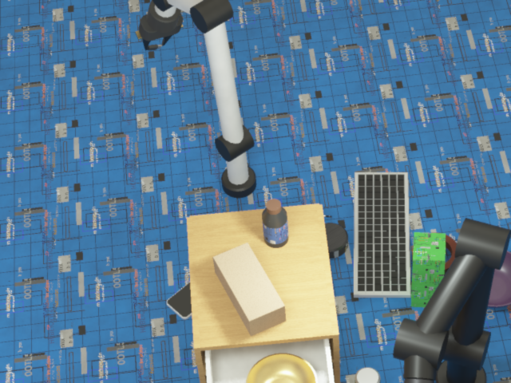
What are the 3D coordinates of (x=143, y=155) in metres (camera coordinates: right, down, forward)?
(-0.281, -0.089, 3.549)

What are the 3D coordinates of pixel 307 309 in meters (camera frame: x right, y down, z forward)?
(0.103, 0.233, 2.790)

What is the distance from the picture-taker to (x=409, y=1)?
382.2 cm

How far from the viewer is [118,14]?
3861mm

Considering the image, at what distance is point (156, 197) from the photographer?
346.5 centimetres

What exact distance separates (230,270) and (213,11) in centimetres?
57.9

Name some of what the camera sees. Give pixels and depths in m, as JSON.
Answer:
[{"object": "bottle", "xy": [275, 224], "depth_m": 2.824}, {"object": "box", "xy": [427, 266], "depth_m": 3.092}]

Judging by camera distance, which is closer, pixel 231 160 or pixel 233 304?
pixel 233 304

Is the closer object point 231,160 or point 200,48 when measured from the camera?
point 231,160

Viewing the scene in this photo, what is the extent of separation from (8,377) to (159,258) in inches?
17.82

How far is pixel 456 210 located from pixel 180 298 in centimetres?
69.2

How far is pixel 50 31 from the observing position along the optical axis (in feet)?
12.591

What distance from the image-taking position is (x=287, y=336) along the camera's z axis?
2756mm

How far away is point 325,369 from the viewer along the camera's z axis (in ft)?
9.206

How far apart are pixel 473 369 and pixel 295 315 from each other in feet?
1.496

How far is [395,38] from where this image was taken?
374.2cm

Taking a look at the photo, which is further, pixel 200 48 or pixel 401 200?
pixel 200 48

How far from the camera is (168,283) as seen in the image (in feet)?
10.848
